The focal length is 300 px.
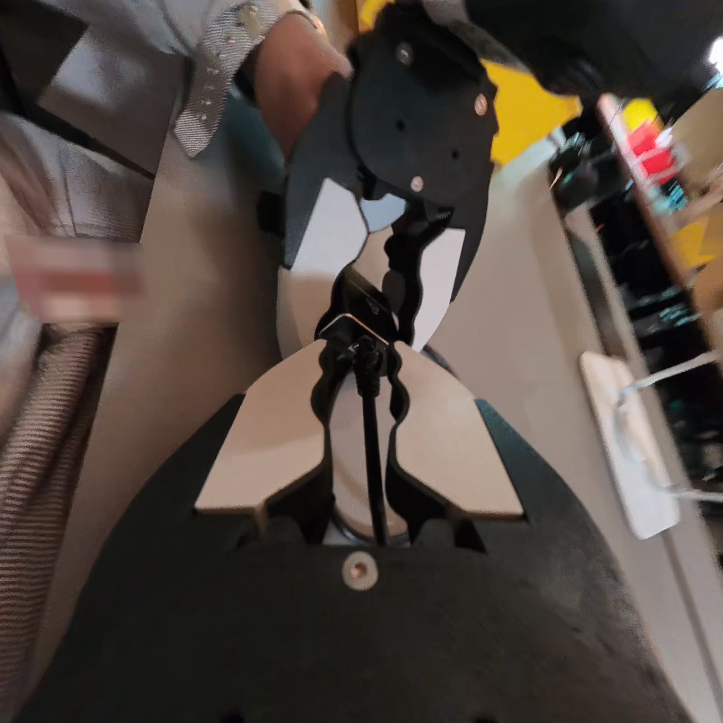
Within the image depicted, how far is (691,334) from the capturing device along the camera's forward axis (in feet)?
4.591

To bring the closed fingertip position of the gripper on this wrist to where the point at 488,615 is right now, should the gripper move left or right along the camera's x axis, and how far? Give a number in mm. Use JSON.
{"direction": "right", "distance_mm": 20}

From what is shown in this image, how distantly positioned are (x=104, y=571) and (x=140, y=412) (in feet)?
0.311

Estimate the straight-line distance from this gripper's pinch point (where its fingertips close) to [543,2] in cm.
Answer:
11.3

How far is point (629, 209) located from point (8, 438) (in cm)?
232.1

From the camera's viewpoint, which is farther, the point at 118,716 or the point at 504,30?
the point at 504,30

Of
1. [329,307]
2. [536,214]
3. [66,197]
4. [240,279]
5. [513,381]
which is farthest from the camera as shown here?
[536,214]

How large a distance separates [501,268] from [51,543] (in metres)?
0.432

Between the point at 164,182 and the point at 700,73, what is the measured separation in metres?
2.572

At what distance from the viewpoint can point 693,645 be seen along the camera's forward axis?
33.9 cm

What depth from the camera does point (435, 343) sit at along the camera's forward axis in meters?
0.255

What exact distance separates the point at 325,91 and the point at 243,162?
119 mm

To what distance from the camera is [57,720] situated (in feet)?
0.123

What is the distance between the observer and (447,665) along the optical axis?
41 mm

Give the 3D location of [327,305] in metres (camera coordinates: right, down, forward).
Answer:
(-0.016, -0.026, 0.145)

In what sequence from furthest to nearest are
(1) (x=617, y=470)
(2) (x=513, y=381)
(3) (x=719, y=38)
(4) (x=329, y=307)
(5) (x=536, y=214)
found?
(5) (x=536, y=214)
(1) (x=617, y=470)
(2) (x=513, y=381)
(4) (x=329, y=307)
(3) (x=719, y=38)

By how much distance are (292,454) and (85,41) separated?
0.917 meters

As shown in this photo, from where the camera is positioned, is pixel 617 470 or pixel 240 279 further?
pixel 617 470

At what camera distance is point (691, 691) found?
1.006ft

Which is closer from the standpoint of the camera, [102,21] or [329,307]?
[329,307]

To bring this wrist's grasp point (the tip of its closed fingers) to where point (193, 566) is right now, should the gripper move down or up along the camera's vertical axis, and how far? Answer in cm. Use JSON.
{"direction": "down", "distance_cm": 4.3}

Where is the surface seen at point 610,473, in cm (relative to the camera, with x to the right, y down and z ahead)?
(29.4, 13.2, 35.7)

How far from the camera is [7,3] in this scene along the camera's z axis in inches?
30.11

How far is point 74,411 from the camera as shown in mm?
176

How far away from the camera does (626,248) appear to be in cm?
150.9

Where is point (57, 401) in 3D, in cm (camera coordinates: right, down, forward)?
(-16.8, 2.2, 16.7)

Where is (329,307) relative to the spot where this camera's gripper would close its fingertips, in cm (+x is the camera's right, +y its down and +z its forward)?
(-1.5, -1.9, 0.1)
